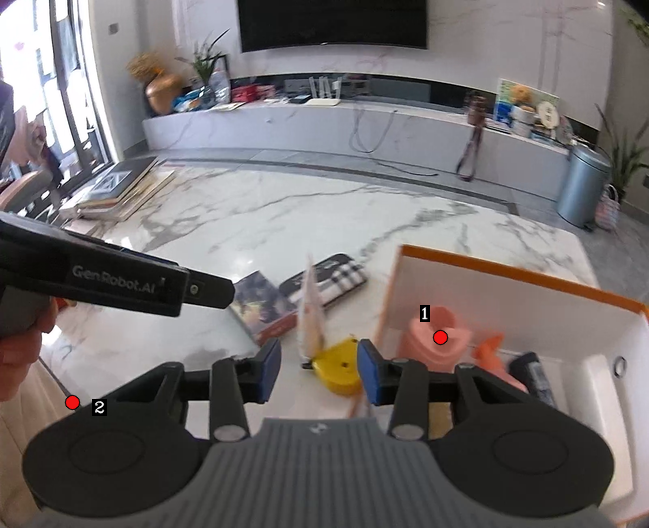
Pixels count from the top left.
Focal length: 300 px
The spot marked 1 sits 8.4 in from the camera.
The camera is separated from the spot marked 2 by 10.0 in.
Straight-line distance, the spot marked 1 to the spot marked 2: 16.1 in.
